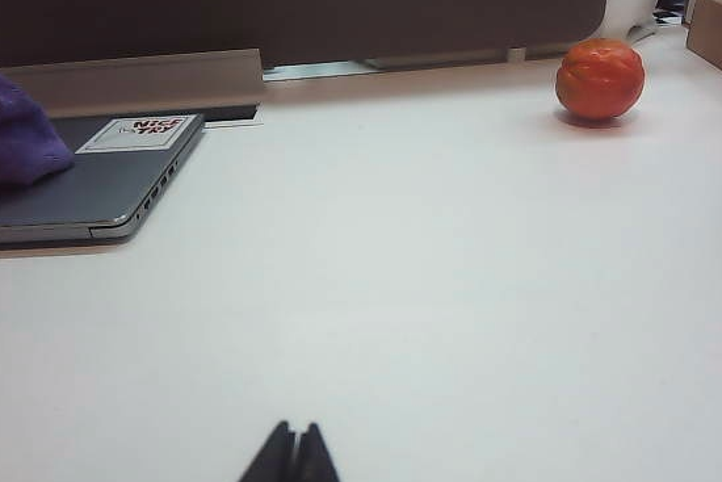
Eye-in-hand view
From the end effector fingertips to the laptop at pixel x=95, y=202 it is forty-two centimetres.
